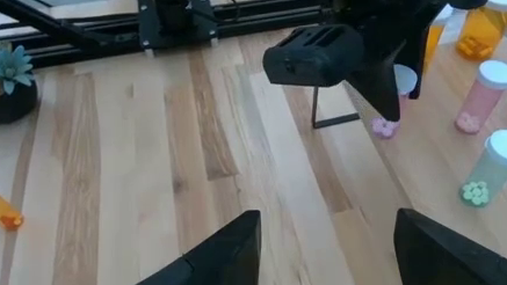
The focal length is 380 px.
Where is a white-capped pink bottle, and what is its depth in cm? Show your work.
Location: (495, 73)
Edges: (469, 134), (501, 62)
Size in the image = √((501 - 469)² + (134 - 62)²) = 79 px
Physical size ≈ 6.4 cm
Distance from the camera = focal length × physical size / size in the image = 380 × 6.4 / 79 = 30.8 cm
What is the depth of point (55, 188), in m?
0.463
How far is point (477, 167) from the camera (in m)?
0.270
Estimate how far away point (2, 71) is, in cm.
46.5
